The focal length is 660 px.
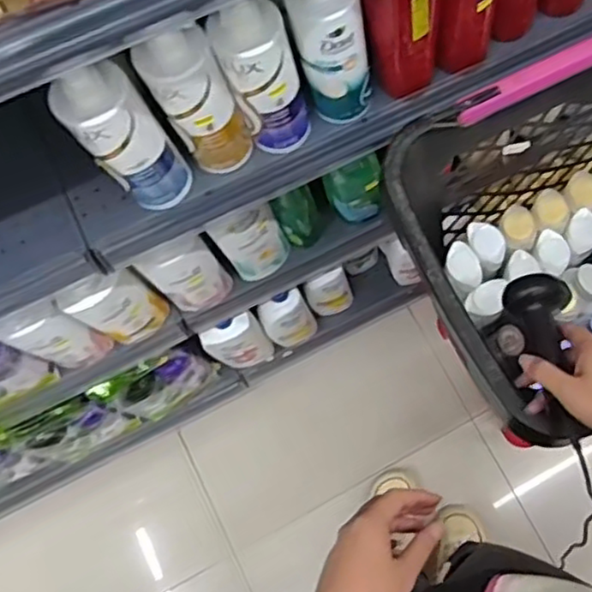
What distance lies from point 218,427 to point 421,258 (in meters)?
0.95

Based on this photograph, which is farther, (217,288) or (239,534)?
(239,534)

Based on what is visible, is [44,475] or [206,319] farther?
[44,475]

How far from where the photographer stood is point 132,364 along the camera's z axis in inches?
46.97

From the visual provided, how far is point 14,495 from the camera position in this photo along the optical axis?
4.803ft

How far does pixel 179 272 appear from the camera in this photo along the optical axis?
1.01 metres

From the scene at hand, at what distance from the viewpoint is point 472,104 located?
709 mm

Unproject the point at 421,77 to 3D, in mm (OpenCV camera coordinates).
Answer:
(158, -272, 809)

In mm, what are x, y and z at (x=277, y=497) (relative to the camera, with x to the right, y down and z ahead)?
(-32, 440, 1467)

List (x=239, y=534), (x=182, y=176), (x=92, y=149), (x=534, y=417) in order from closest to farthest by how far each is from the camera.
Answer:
(x=534, y=417) < (x=92, y=149) < (x=182, y=176) < (x=239, y=534)

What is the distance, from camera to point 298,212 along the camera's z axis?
3.443 feet

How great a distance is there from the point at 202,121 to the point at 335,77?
153 millimetres

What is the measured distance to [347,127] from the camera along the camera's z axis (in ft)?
2.73

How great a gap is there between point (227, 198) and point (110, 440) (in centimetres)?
73.4

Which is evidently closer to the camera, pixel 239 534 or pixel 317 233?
pixel 317 233

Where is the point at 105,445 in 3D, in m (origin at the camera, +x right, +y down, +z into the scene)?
(-0.366, 0.300, 1.413)

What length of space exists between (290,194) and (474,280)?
1.025 feet

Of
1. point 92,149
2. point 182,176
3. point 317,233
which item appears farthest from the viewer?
point 317,233

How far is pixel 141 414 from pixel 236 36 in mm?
887

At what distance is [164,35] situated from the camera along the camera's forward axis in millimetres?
652

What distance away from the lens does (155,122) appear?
745 mm

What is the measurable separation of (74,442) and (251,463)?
0.35 meters

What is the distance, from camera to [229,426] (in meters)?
1.50
